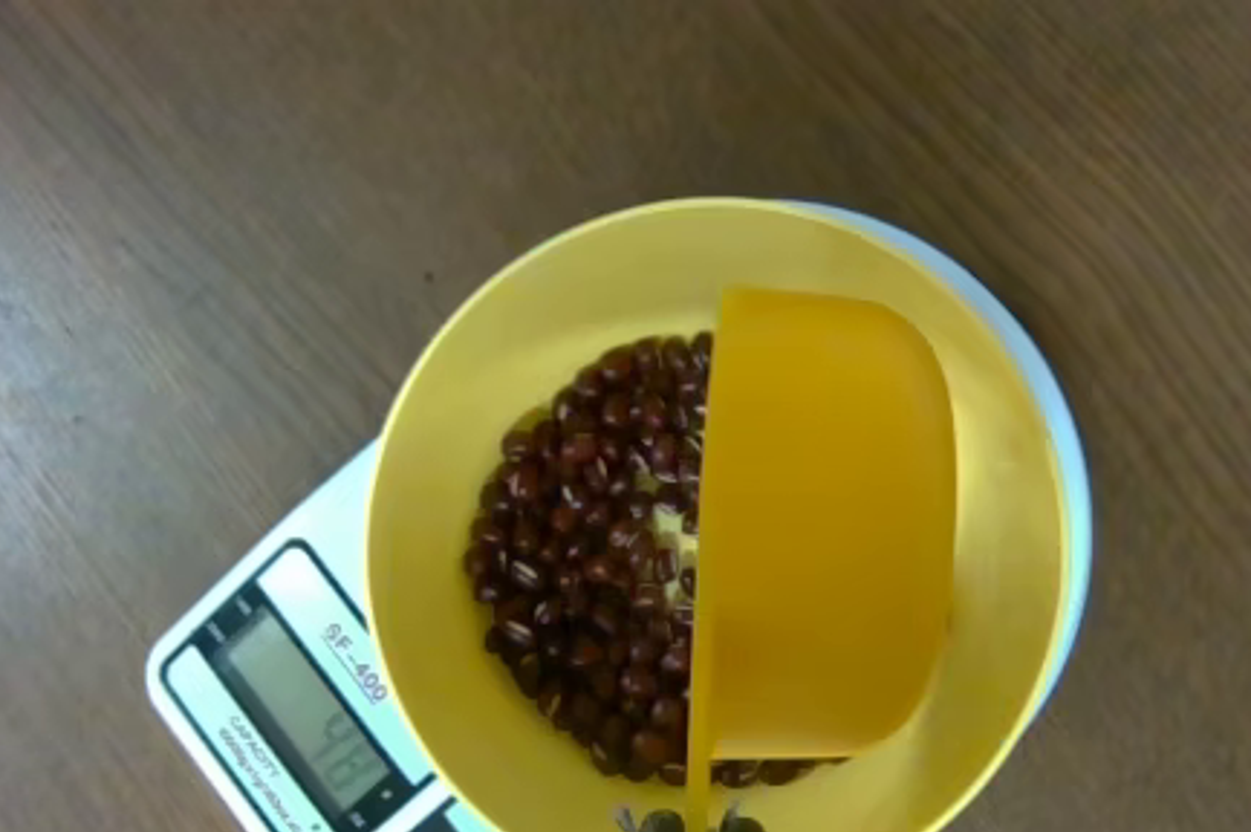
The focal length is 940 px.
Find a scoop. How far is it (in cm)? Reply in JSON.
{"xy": [827, 443], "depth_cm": 10.4}
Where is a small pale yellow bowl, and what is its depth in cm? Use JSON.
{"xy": [622, 278], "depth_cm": 17.6}
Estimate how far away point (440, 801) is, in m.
0.223
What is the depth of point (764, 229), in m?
0.164
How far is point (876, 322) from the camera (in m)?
0.115
